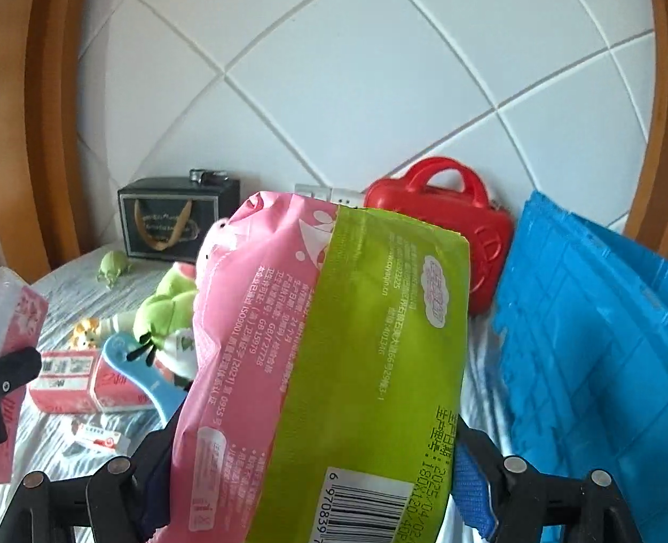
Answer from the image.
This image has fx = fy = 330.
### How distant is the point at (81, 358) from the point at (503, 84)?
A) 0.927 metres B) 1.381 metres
A

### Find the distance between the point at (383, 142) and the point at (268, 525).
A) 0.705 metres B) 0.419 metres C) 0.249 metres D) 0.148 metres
A

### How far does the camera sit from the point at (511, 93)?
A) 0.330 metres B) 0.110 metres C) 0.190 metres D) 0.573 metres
D

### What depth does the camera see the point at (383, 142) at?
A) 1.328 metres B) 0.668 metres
B

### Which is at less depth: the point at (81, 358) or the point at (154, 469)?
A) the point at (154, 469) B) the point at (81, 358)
A

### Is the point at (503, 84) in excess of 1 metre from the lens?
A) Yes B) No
B

